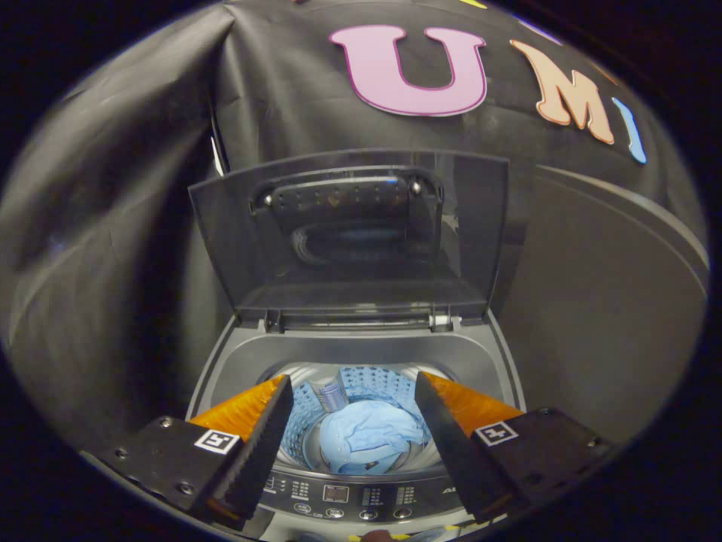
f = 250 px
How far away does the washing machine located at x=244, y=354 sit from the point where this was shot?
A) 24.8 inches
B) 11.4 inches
B
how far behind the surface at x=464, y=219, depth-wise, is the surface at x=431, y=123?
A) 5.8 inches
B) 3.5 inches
A
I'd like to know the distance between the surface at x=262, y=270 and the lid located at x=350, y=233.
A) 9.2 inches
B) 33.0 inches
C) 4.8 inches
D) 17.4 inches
C
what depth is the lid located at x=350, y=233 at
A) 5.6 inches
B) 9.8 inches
B
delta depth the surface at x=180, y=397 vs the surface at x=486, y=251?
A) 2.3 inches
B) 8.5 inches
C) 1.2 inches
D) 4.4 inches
A
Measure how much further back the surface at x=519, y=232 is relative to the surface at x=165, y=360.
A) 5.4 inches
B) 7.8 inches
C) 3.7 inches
B
